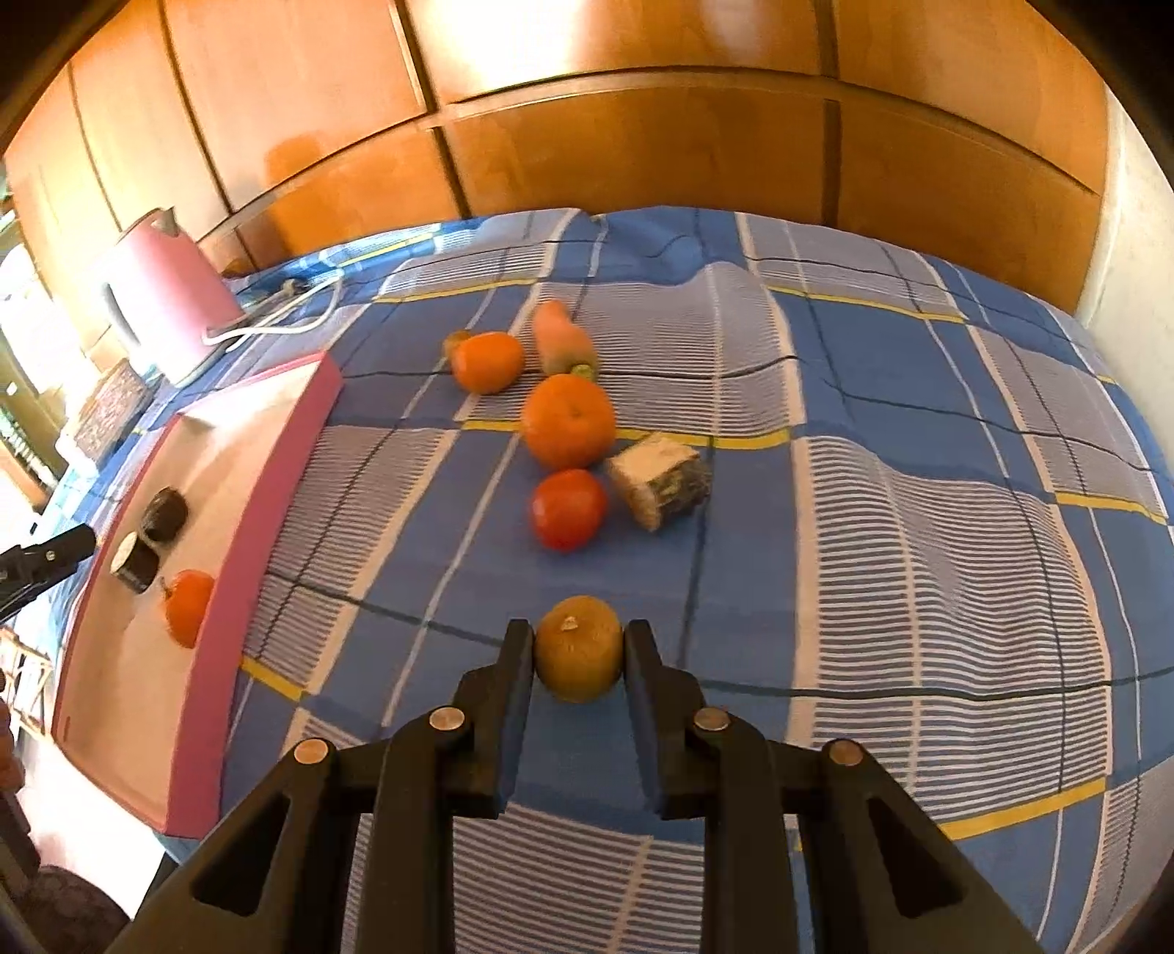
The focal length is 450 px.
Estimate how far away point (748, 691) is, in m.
0.126
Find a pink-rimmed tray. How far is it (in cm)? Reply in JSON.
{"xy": [226, 465], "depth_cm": 25.1}
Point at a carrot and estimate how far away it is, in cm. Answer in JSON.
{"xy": [564, 346], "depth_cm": 21.6}
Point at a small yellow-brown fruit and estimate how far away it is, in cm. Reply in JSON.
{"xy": [580, 637], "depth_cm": 11.2}
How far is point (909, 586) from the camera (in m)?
0.123
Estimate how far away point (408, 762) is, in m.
0.063
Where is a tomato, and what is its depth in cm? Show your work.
Pixel: (569, 505)
Edge pixels: (534, 529), (603, 489)
Apparent size = √((603 − 534)² + (529 − 489)²) = 80 px
True size ≈ 2.8 cm
Depth = focal length × true size / apparent size = 450 × 2.8 / 80 = 15.8 cm
